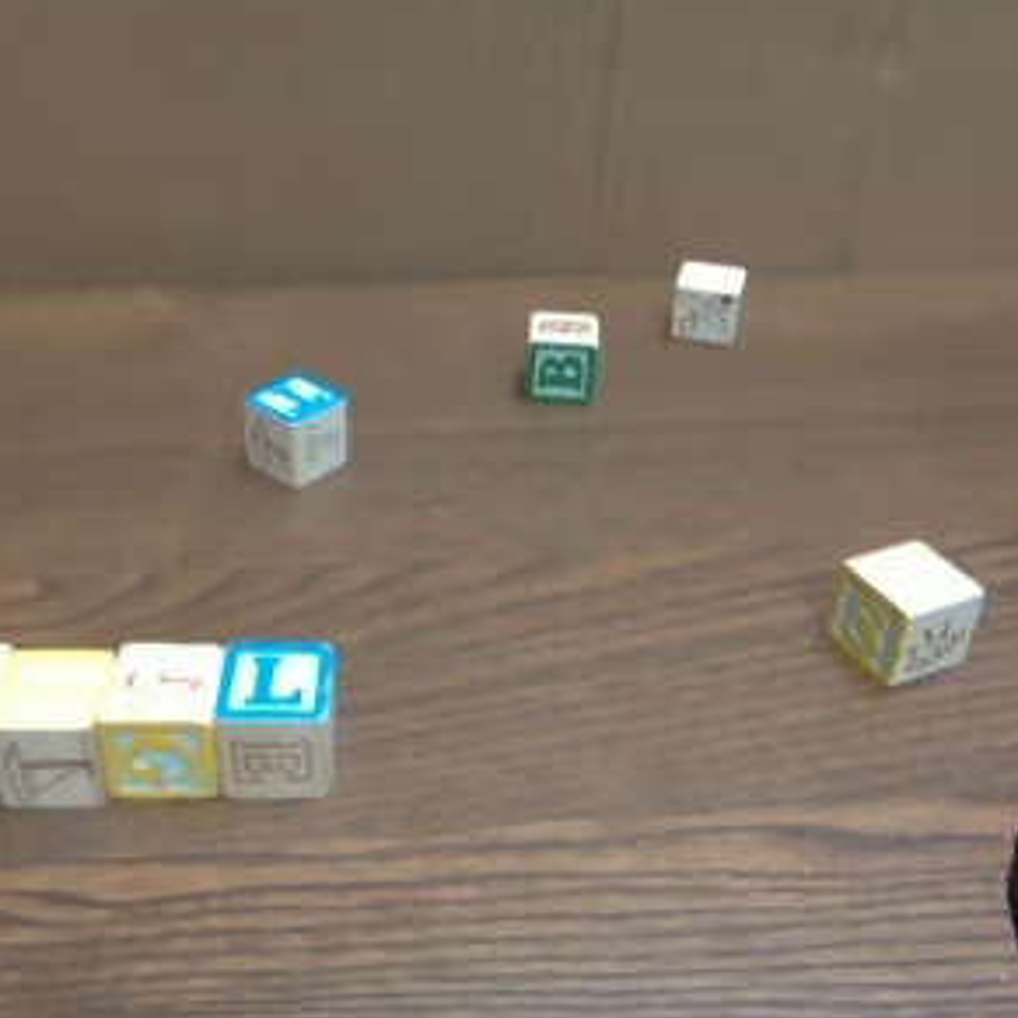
Let's figure out how wide the blue-faced block seen at (278, 687) is.
A. 13 millimeters
B. 30 millimeters
C. 19 millimeters
B
